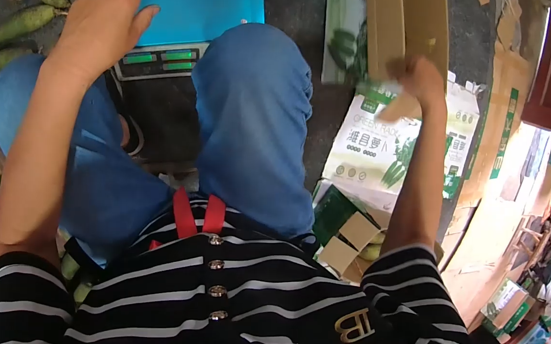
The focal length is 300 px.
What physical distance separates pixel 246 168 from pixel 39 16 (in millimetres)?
607

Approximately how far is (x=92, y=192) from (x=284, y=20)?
58.0 centimetres

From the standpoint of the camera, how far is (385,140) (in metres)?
0.866

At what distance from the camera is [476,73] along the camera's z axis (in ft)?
2.973

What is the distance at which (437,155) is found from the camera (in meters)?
0.388

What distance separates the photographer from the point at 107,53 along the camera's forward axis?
0.204 metres

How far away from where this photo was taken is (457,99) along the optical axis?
0.903 metres

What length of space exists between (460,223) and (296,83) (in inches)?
50.53

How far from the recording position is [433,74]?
0.393 metres

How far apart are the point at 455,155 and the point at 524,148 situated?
2.462 ft

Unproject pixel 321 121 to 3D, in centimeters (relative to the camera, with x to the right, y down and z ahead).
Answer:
(12.5, -13.5, 78.5)

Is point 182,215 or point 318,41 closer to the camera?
point 182,215

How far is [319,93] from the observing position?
0.756 m

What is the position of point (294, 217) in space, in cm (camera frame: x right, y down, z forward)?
(2.9, 6.9, 44.2)

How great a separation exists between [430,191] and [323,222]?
17.34 inches

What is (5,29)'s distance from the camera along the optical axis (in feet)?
1.350

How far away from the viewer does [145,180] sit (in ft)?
1.337

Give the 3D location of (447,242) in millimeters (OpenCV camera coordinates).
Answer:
(825, 370, 1228)

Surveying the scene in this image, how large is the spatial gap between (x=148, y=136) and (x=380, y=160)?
67.9 centimetres
